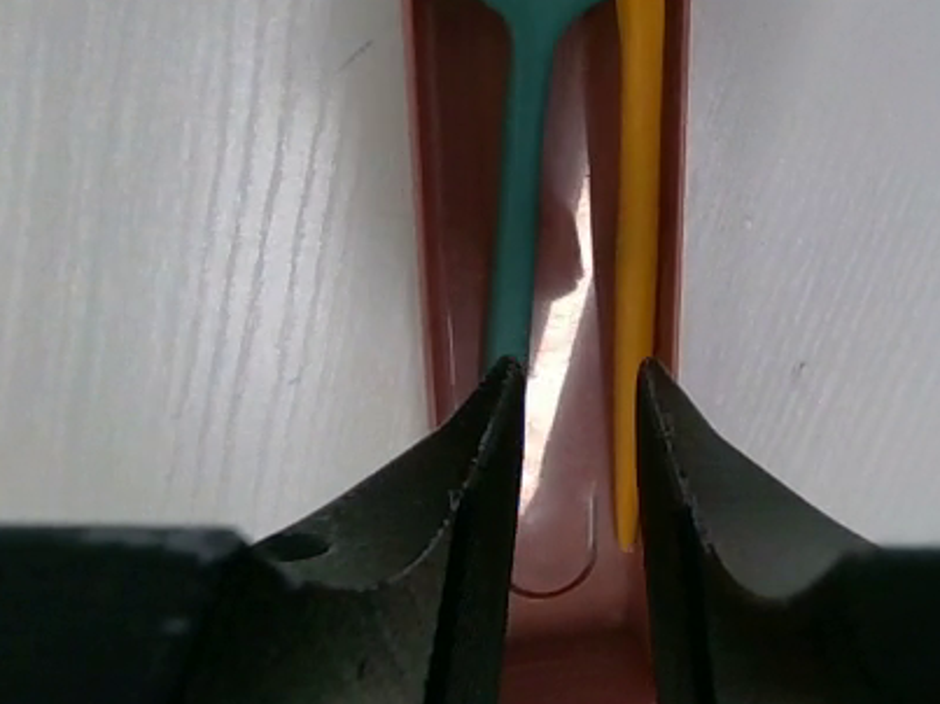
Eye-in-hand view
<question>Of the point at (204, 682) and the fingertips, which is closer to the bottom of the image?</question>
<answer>The point at (204, 682).</answer>
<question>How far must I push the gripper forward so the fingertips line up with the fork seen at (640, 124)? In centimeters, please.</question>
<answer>About 3.7 cm.</answer>
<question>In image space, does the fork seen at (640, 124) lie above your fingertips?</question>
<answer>Yes.</answer>
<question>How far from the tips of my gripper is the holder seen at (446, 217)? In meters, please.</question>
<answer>About 0.043 m.</answer>
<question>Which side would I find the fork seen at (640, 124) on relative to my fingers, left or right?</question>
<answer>Right.</answer>
